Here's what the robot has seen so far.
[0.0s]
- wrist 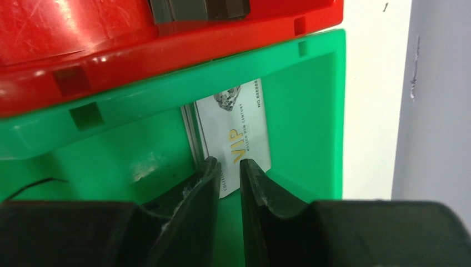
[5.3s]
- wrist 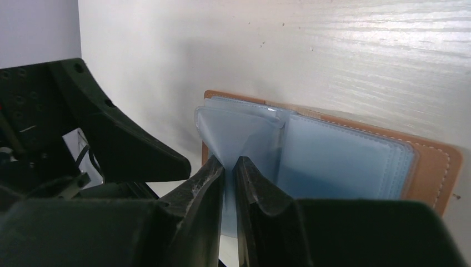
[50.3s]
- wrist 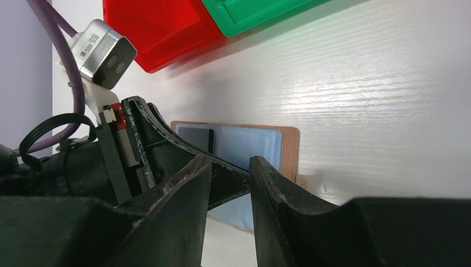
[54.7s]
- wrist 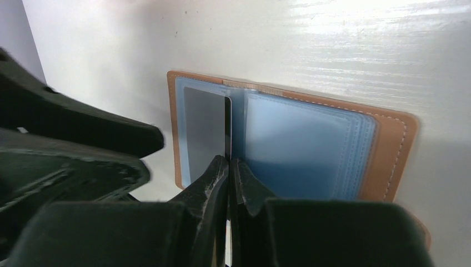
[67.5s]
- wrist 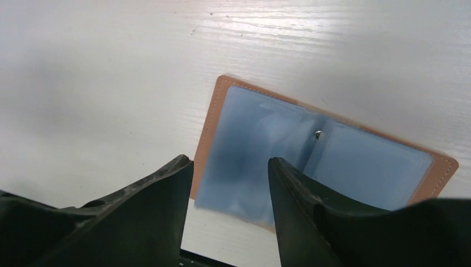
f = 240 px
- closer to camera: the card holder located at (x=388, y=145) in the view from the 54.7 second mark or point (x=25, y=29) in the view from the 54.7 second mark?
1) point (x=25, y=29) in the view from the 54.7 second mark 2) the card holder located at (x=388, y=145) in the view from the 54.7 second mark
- 2)
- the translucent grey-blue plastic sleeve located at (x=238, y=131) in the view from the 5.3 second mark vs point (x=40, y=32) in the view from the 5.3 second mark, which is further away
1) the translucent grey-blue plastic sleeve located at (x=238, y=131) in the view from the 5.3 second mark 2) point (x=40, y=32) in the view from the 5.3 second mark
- 2)
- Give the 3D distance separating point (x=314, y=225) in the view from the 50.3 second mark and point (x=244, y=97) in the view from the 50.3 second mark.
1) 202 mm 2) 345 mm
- 1)
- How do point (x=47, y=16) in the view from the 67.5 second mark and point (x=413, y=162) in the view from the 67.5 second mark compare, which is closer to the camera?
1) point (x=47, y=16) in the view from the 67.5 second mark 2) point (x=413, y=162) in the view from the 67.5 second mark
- 2)
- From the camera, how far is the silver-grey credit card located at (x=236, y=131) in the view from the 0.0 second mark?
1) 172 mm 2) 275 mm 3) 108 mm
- 1)
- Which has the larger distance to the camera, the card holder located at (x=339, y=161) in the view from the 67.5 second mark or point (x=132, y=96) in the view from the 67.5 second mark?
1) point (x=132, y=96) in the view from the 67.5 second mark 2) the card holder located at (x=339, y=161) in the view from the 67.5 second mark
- 1)
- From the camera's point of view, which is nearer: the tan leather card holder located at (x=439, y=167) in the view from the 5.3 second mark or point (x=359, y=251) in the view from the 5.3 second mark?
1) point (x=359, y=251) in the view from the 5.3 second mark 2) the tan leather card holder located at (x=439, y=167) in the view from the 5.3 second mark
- 1)
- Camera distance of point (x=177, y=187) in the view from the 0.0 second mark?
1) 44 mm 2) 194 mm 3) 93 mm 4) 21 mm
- 3)
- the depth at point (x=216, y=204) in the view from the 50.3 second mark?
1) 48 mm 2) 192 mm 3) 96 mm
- 2)
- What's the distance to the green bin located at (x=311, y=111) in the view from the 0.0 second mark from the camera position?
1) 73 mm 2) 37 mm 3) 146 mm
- 3)
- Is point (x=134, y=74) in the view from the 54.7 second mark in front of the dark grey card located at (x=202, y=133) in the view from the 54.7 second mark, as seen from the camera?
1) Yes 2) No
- 2)
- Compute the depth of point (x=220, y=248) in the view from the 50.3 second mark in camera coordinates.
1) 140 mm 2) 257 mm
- 2)
